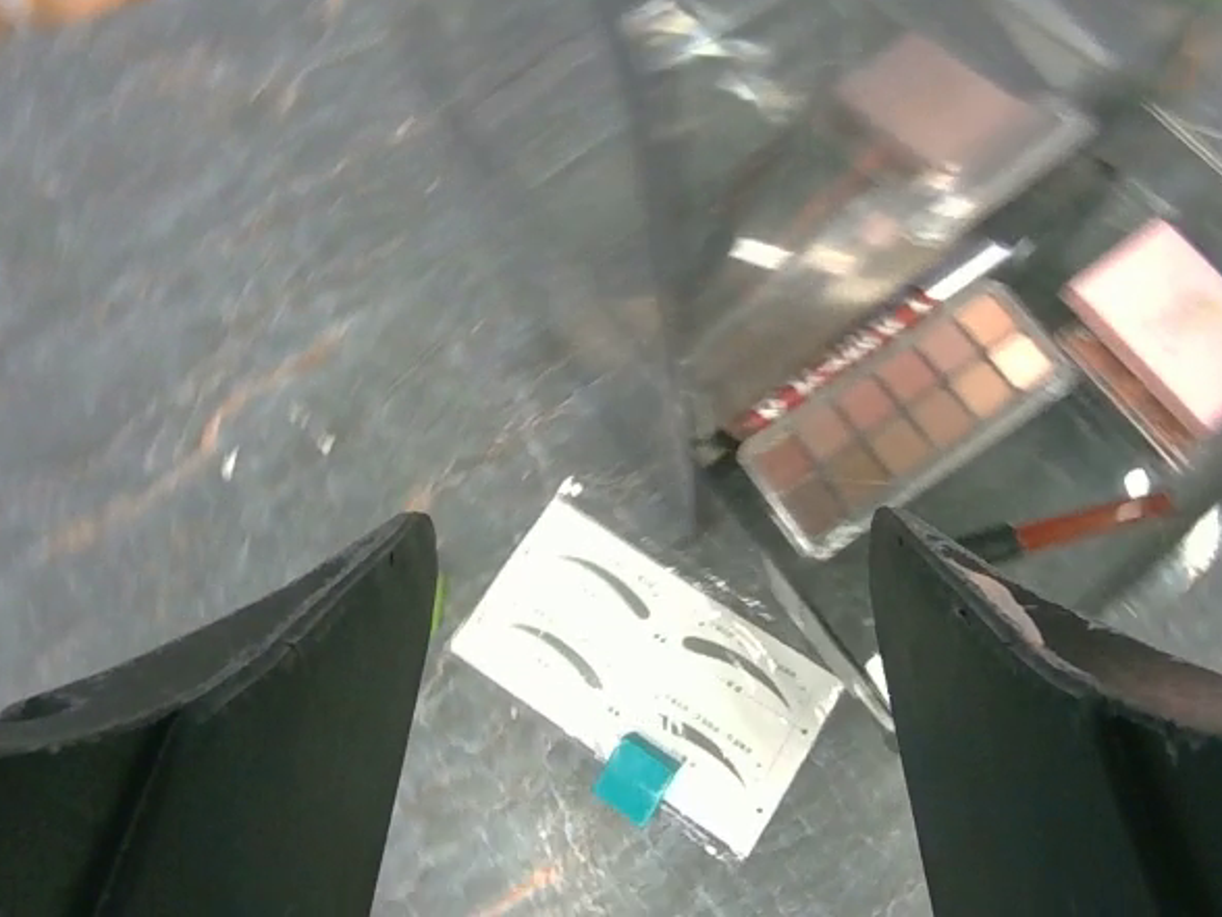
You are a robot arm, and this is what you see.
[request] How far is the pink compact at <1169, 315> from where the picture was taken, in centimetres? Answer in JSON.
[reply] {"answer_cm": 34.4}
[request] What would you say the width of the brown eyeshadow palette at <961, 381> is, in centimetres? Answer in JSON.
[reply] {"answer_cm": 5.4}
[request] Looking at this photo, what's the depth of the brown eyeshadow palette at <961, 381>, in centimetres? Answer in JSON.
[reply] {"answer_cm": 35.5}
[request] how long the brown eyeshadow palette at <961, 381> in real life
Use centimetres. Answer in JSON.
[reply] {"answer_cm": 13.2}
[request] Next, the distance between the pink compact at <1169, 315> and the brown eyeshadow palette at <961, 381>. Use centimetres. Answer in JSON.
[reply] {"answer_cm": 8.2}
